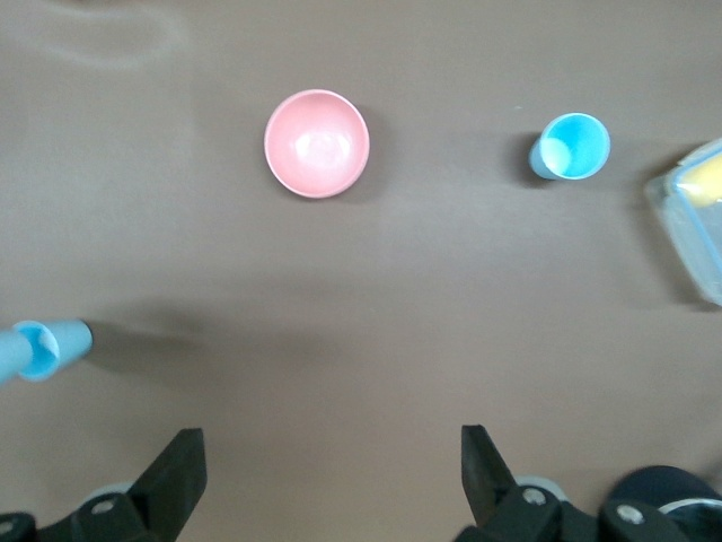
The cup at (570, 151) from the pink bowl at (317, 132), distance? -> 340mm
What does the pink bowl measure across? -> 138mm
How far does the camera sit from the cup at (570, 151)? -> 577mm
